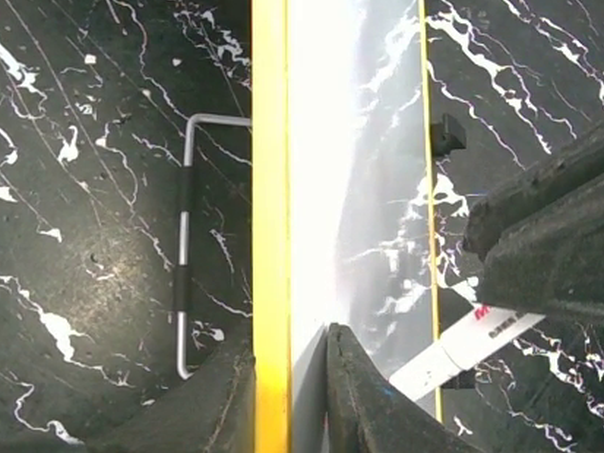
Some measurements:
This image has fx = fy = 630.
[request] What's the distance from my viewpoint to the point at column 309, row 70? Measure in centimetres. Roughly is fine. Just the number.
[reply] 14
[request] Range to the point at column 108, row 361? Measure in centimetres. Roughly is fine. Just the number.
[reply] 34
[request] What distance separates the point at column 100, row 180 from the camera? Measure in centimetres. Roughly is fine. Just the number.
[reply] 35
